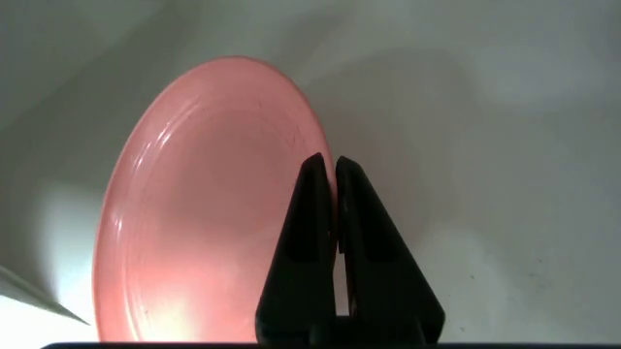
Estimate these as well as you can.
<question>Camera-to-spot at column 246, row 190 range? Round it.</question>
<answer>Close to 16 centimetres.</answer>
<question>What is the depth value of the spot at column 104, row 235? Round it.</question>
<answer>20 centimetres or so.</answer>
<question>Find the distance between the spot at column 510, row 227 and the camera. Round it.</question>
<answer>14 centimetres or so.</answer>
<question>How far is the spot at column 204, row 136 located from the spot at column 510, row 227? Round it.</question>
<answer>Roughly 16 centimetres.</answer>
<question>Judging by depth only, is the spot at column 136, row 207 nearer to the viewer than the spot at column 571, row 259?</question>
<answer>no</answer>
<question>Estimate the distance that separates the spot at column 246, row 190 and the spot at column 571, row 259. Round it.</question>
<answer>It's about 15 centimetres.</answer>
